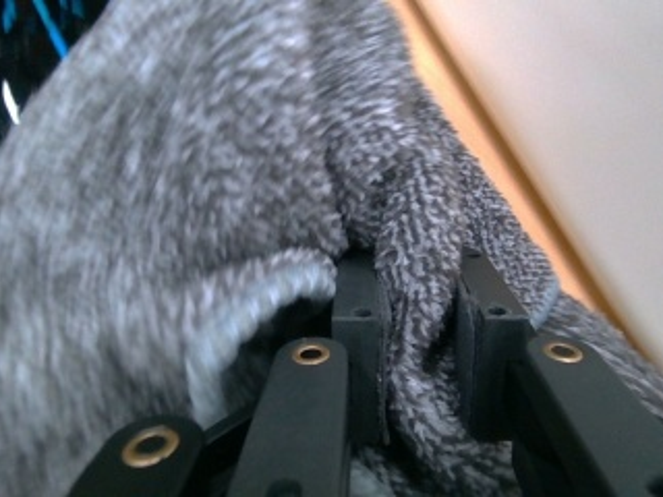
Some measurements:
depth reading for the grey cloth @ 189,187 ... 75 millimetres
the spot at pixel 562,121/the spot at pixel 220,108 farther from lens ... the spot at pixel 562,121
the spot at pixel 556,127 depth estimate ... 152 millimetres
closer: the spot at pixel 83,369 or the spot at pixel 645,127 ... the spot at pixel 83,369
